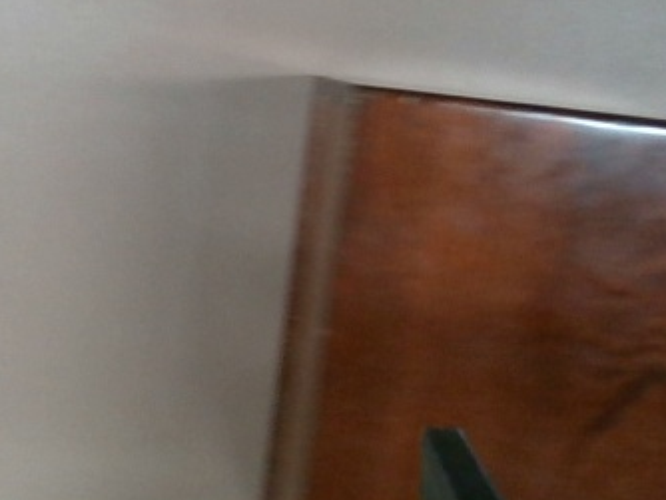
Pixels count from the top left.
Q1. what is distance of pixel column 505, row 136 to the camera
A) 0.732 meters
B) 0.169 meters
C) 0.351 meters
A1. C) 0.351 meters

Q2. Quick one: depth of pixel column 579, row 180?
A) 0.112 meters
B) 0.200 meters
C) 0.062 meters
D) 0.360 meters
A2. D) 0.360 meters

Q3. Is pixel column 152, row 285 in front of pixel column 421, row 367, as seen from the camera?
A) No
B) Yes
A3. A) No

